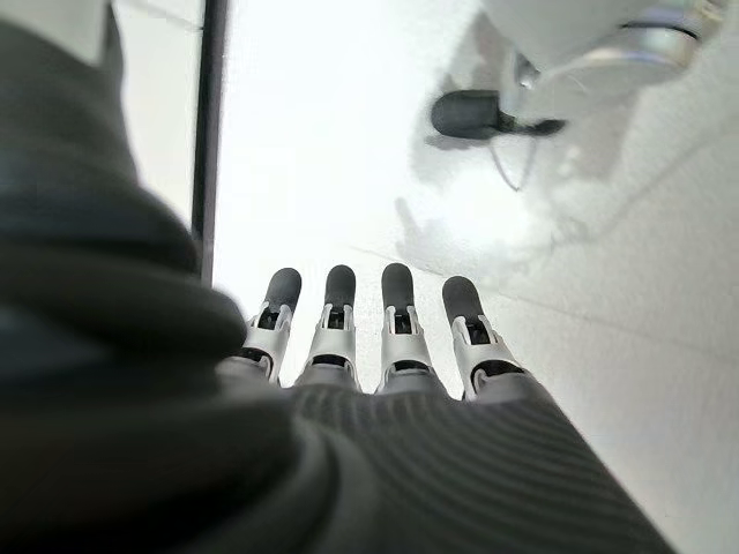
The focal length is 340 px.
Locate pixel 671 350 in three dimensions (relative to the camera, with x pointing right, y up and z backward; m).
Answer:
(0.386, -0.081, -0.389)

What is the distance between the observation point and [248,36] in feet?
1.527

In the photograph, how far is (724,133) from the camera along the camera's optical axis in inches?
12.76

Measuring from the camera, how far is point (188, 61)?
44.9cm

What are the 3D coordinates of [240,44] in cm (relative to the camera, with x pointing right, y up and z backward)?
(-13.5, 32.5, -47.0)

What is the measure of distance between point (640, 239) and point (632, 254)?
0.018 m

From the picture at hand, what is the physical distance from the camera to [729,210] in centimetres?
33.9

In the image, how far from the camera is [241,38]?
46.8cm

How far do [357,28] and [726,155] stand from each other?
0.422m

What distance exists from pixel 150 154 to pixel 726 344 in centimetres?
72.7

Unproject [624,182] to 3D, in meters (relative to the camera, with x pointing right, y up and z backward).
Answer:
(0.303, 0.103, -0.359)

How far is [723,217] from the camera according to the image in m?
0.342

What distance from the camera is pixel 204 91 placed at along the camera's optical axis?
0.483 meters

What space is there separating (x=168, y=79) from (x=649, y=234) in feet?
1.947

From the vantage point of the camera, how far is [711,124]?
0.326 meters

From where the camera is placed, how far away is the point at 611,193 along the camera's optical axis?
1.198 ft
